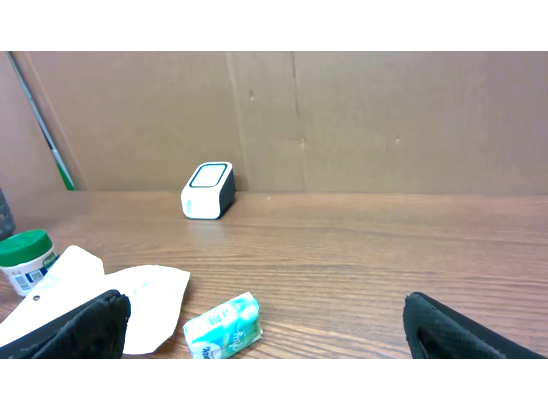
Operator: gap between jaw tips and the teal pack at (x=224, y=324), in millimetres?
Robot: The teal pack at (x=224, y=324) is located 198 mm from the end effector's fingertips.
